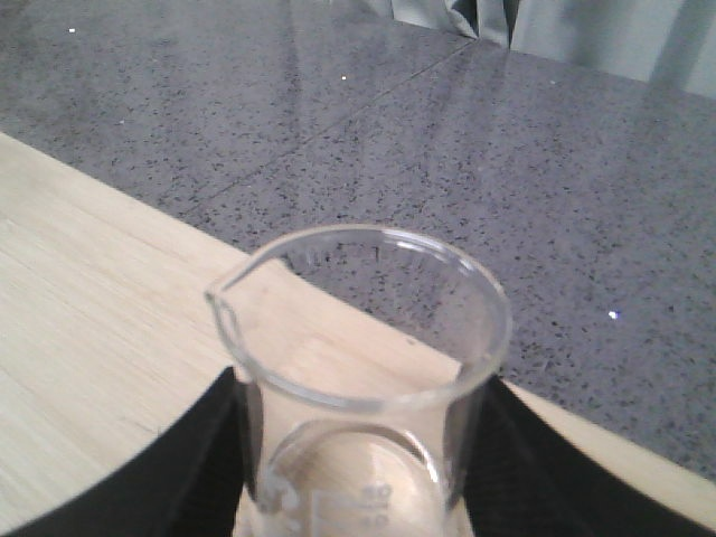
Tell me the distance from the viewpoint to the spot at pixel (163, 116). (Unit: centimetres) No need to be exact. Leave out the unit.
32
Tell me the distance from the viewpoint to the spot at pixel (323, 424). (Unit: centimetres) No need to be exact. Leave out the unit.
10
Tell me the distance from the viewpoint to the spot at pixel (205, 308). (Unit: centimetres) No need to be exact. Leave out the unit.
17
Tell me the distance from the viewpoint to the spot at pixel (529, 246). (Unit: centimetres) No need to be exact. Leave out the unit.
24
